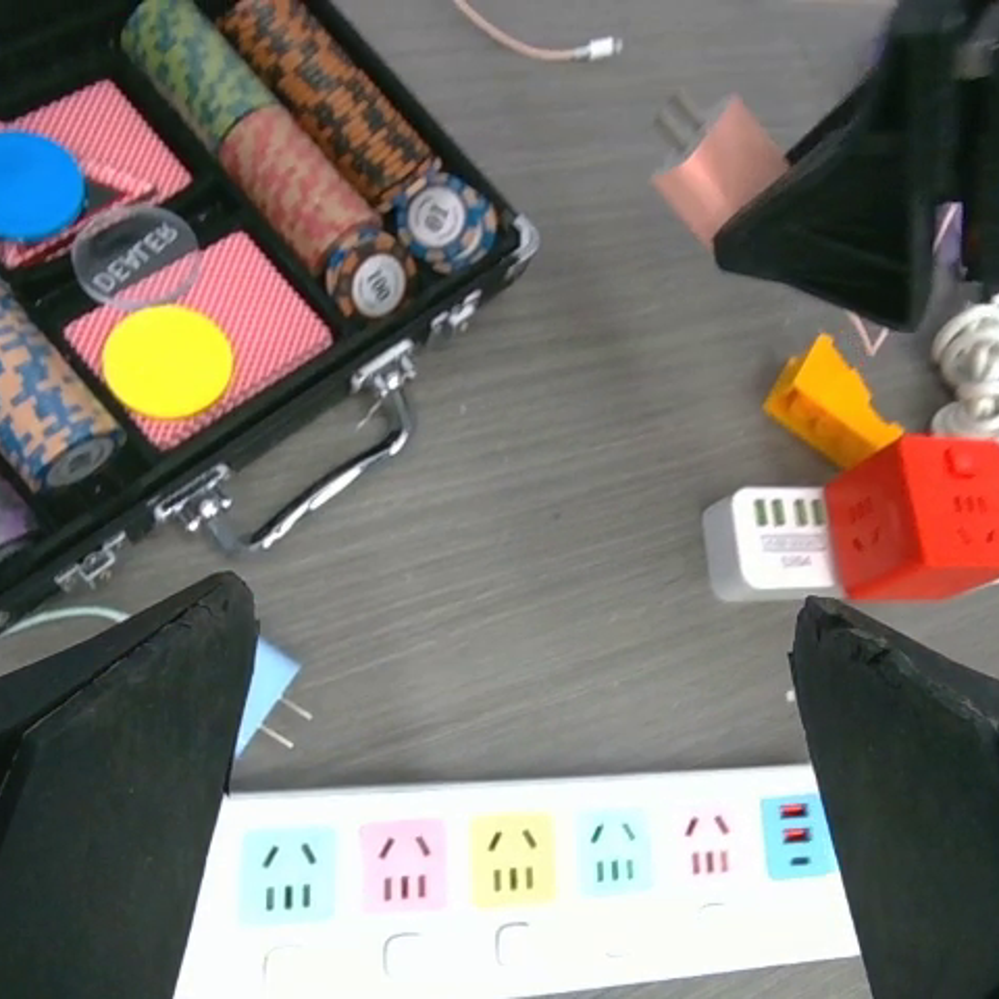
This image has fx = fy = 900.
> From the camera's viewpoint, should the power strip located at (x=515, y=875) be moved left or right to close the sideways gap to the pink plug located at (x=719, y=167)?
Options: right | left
right
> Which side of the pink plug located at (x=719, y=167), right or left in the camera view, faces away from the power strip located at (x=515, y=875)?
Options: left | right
right
